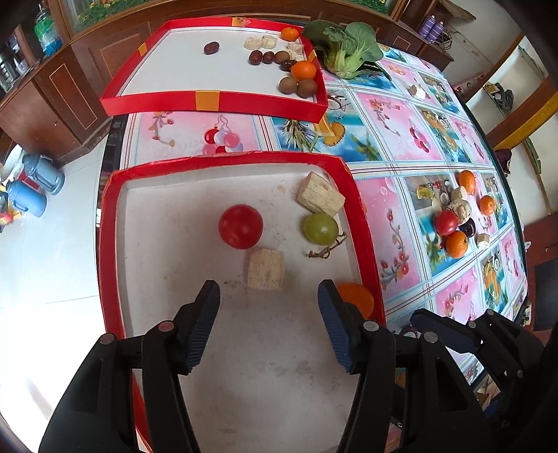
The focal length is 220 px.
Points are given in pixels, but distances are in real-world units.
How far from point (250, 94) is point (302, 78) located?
3.63 inches

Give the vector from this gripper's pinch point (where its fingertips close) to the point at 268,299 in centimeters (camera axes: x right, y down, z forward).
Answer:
(0.1, 2.0, 2.9)

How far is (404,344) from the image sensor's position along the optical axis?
0.203 feet

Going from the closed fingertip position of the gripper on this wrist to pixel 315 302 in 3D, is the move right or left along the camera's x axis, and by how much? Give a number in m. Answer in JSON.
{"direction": "right", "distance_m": 0.039}

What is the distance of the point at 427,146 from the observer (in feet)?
0.822

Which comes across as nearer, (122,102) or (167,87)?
(122,102)

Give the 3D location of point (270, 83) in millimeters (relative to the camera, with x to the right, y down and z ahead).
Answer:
(3, -184, 229)

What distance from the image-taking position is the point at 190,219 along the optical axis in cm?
16.7

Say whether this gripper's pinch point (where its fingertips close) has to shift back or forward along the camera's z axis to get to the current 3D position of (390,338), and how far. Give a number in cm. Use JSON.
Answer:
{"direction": "back", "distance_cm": 6.6}

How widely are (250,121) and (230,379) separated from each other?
24.8 centimetres

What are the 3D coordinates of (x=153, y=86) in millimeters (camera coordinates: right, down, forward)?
(-148, -183, 204)

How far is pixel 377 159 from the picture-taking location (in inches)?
8.76

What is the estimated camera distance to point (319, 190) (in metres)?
0.164

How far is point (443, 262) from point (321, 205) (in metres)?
0.189

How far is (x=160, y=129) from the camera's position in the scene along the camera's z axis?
19.0 centimetres

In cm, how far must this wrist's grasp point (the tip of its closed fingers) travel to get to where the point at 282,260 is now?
2.4

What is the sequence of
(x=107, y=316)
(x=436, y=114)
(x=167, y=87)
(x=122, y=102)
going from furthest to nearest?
(x=436, y=114) → (x=167, y=87) → (x=122, y=102) → (x=107, y=316)

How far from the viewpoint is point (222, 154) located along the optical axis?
15.5 centimetres

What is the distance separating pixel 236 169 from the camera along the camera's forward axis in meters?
0.176

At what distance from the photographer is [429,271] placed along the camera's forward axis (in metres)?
0.195

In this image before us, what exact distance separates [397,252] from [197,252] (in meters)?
0.193

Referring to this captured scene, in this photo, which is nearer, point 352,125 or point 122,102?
point 122,102

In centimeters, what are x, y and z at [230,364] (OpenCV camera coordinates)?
(-2.9, 10.5, 14.1)

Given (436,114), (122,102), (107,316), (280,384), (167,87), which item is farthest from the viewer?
(436,114)

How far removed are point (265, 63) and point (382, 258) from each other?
0.963 feet

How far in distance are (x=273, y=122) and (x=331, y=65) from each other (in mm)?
159

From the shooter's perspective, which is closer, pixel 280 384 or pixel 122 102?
pixel 280 384
